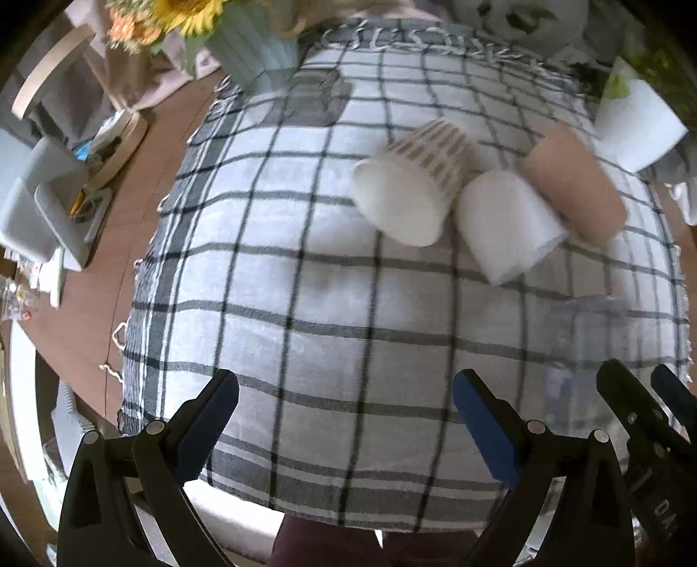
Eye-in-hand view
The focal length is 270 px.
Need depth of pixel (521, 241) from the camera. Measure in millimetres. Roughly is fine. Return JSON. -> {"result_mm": 128}
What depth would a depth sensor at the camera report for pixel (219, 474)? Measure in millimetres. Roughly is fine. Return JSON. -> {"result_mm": 170}
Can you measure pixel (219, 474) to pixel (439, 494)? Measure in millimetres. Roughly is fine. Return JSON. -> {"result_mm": 177}
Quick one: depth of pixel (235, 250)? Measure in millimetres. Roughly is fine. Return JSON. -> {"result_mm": 215}
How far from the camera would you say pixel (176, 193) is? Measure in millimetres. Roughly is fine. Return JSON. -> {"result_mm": 246}
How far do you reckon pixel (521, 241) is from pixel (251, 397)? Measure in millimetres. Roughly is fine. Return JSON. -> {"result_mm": 211}
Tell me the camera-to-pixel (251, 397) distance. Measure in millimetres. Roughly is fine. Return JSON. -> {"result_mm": 184}
